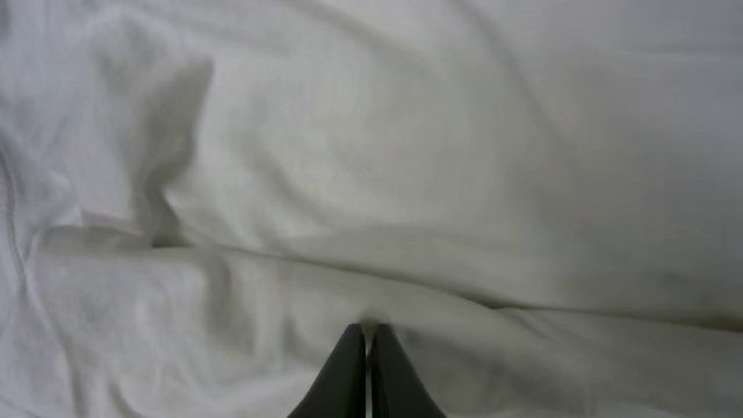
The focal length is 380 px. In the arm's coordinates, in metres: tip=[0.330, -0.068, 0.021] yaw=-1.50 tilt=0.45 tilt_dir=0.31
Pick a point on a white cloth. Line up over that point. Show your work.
White cloth: pixel (445, 167)
Where the gripper would land: (376, 320)
Error right in the picture ≈ 0.020 m
Error up in the picture ≈ 0.048 m
Picture right, in the arm's axes = (cos(yaw), sin(yaw)) = (cos(-1.50), sin(-1.50)) = (0.071, -0.997)
Picture up, in the arm's axes = (-sin(yaw), cos(yaw)) = (0.997, 0.071)
Move = error right · picture right + error up · picture up = 0.020 · (0.071, -0.997) + 0.048 · (0.997, 0.071) = (0.049, -0.017) m
New position = tip + move = (0.330, -0.068) + (0.049, -0.017) = (0.379, -0.085) m
Length of the move = √(0.049² + (-0.017)²) = 0.052 m
Lined up already (within 0.02 m)? 0.052 ≥ 0.02, so no
